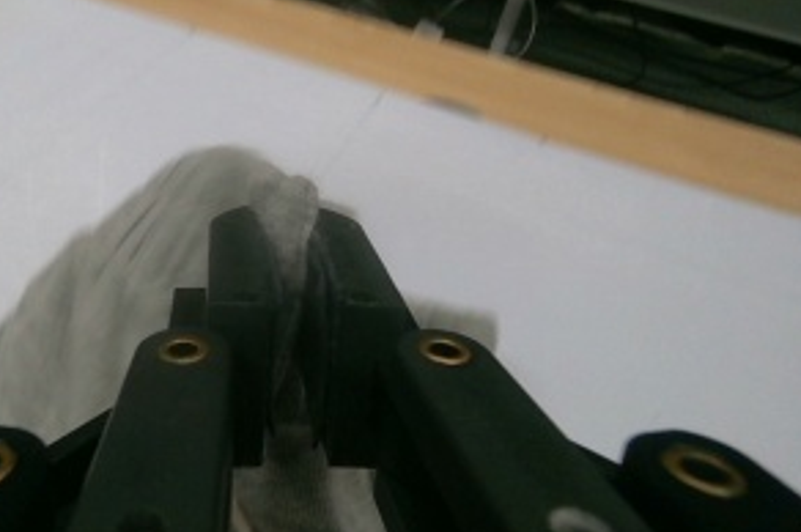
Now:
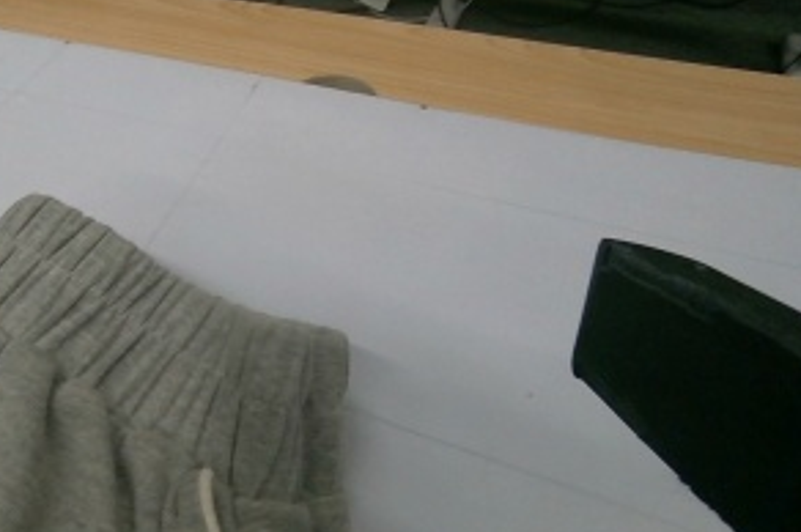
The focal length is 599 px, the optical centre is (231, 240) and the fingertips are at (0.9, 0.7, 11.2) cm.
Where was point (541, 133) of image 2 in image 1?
[656, 181]
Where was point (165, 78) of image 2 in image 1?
[291, 78]
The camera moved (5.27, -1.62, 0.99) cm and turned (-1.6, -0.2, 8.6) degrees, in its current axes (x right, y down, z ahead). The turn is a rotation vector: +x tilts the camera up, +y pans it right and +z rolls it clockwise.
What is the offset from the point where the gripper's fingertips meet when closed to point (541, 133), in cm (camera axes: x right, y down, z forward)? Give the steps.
Match in image 1: (656, 181)
Lens distortion: small
Without the rotation = (656, 181) rotated by (1.6, 0.2, -8.6) degrees = (646, 100)
Shift in x = 646 - 541 = 105 px
Pixels from centre = 646 - 231 = 415 px
Depth = (focal length * move right - pixels from centre * move ahead) / shift = (599 * 5.27 - 415 * 0.99) / 105 = (3156.73 - 410.85) / 105 = 2745.88 / 105 = 26.2 cm
Right of the camera ≈ 13.7 cm
Down from the camera ≈ -4.8 cm
From the fingertips = (right, down, depth) - fingertips = (13.7, -4.8, 26.2) - (0.9, 0.7, 11.2) = (12.8, -5.5, 15.0) cm
If I closed now, would that point be between the fingertips? no
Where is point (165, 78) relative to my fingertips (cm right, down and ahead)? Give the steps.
Match in image 1: (291, 78)
Lens distortion: small
Without the rotation = (291, 78) rotated by (1.6, 0.2, -8.6) degrees = (267, 53)
Shift in x = 267 - 165 = 102 px
Pixels from centre = 267 - 231 = 36 px
Depth = (focal length * move right - pixels from centre * move ahead) / shift = (599 * 5.27 - 36 * 0.99) / 102 = (3156.73 - 35.64) / 102 = 3121.09 / 102 = 30.6 cm
Right of the camera = (x - centre x) * depth / focal length = (165 - 231) * 30.6 / 599 = -3.4 cm
Down from the camera = (y - centre y) * depth / focal length = (78 - 240) * 30.6 / 599 = -8.3 cm
From the fingertips = (right, down, depth) - fingertips = (-3.4, -8.3, 30.6) - (0.9, 0.7, 11.2) = (-4.3, -9.0, 19.4) cm
If I closed now, would that point be between the fingertips? no
